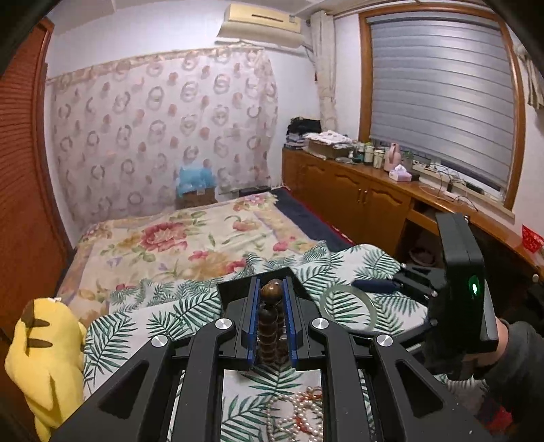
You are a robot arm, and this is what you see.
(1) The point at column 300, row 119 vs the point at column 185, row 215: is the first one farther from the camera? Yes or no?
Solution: Yes
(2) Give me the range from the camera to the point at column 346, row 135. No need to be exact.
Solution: 1.9 metres
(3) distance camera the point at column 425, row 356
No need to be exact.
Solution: 0.1 metres
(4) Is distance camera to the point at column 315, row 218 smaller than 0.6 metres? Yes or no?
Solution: No
